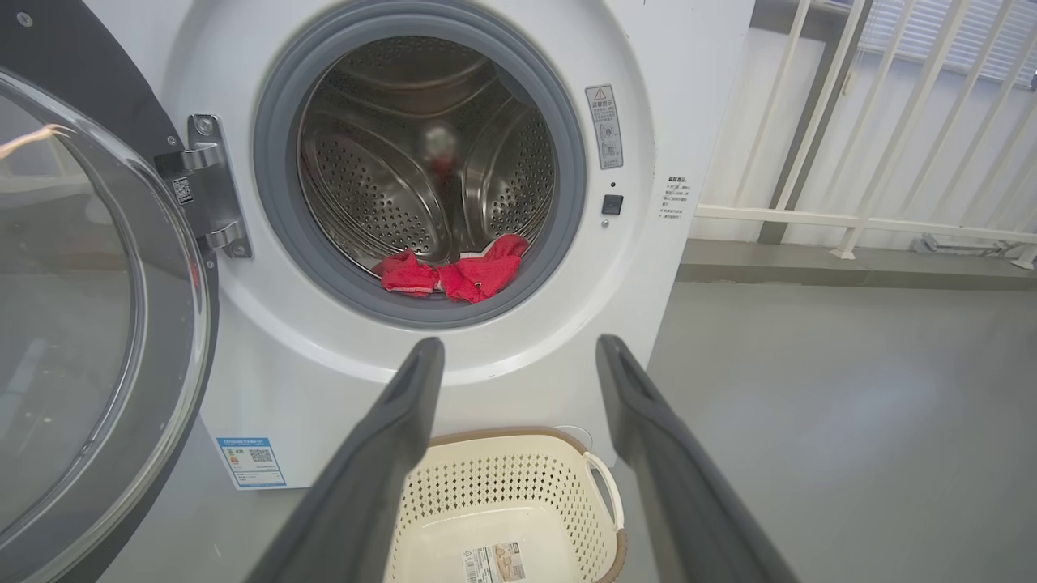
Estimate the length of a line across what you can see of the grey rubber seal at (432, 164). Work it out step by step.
Actual span ≈ 31.7 cm
Edge pixels: (254, 164), (584, 164)
Apparent span = 584 - 254 = 330 px
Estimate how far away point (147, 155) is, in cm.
27.5
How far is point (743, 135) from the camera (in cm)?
131.7
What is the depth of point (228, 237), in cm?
36.9
